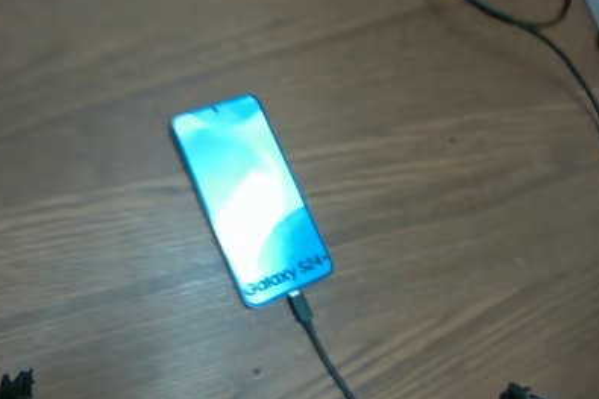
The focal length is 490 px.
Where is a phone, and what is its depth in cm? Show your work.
Pixel: (247, 191)
Edge pixels: (212, 104), (291, 290)
Size in the image = sqrt((291 - 212)^2 + (290 - 104)^2) = 202 px
Actual size: about 15.6 cm
Depth = focal length * actual size / size in the image = 490 * 15.6 / 202 = 37.8 cm
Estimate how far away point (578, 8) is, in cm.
53.0
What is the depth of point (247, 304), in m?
0.362
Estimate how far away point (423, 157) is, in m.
0.436
